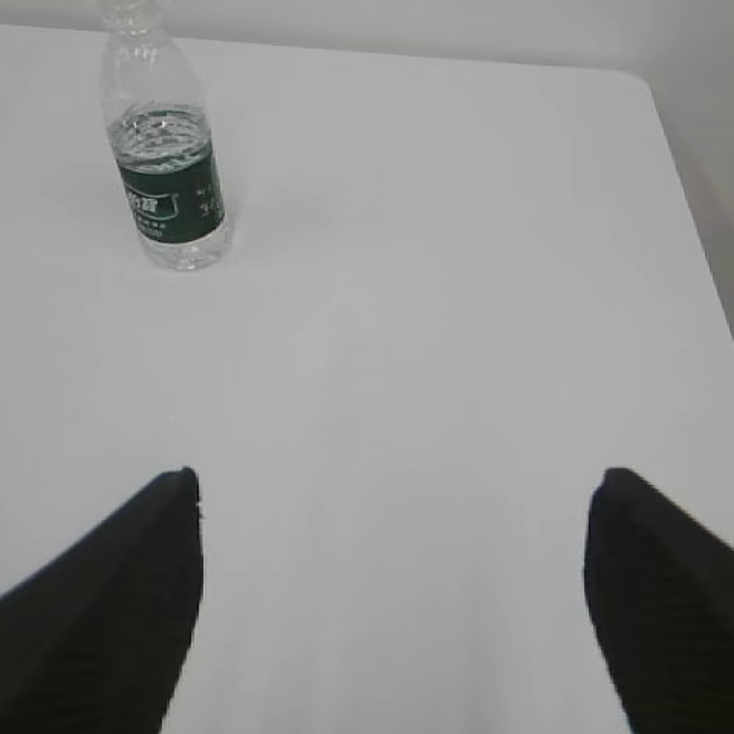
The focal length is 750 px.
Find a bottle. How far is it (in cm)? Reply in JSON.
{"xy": [155, 118], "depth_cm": 43.0}
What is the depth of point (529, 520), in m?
0.385
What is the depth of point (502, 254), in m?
0.527
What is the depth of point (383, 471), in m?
0.401
